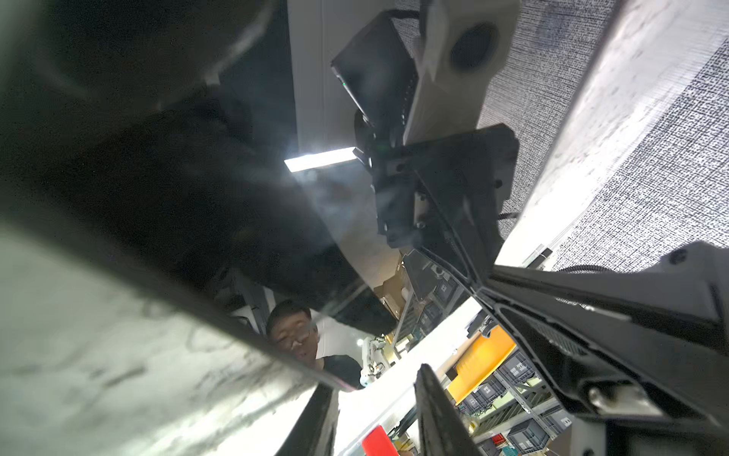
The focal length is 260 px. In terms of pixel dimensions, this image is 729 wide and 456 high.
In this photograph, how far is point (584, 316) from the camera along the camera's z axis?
9.9 cm

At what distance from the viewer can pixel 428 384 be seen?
0.080m

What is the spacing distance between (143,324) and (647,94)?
0.288m

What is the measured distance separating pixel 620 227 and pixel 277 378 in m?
0.685

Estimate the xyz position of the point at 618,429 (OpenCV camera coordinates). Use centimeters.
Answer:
(10.1, 7.6, 10.5)

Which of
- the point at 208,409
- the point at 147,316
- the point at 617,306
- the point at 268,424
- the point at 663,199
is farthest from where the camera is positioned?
the point at 663,199

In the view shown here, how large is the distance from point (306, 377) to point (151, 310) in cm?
5.6

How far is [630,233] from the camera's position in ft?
1.650

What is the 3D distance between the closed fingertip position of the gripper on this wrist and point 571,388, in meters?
0.096

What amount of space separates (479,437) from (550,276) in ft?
11.195

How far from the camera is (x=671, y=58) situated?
0.157 metres

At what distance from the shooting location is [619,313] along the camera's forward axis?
0.107 metres

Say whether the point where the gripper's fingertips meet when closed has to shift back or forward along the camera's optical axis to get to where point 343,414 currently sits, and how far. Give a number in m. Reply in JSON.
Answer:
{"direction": "forward", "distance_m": 0.065}

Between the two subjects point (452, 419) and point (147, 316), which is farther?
point (452, 419)

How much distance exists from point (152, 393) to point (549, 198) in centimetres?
21.1

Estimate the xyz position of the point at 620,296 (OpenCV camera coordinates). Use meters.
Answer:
(0.098, 0.023, 0.101)

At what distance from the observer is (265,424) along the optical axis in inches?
3.18

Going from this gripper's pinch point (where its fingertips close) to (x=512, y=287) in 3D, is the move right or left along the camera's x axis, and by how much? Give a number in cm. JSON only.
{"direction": "right", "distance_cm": 6.2}

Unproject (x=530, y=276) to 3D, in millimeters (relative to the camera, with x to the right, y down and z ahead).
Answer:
(70, 18, 114)

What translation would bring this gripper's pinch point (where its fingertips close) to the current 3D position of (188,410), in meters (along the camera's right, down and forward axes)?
(-0.038, -0.017, -0.041)

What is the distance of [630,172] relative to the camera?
47.0 centimetres

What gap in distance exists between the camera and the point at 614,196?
500 millimetres

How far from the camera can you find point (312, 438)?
60mm

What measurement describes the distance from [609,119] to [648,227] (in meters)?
0.507

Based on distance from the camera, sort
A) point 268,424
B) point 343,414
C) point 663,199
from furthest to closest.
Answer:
1. point 663,199
2. point 343,414
3. point 268,424

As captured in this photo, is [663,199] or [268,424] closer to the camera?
[268,424]

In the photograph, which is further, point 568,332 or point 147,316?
point 568,332
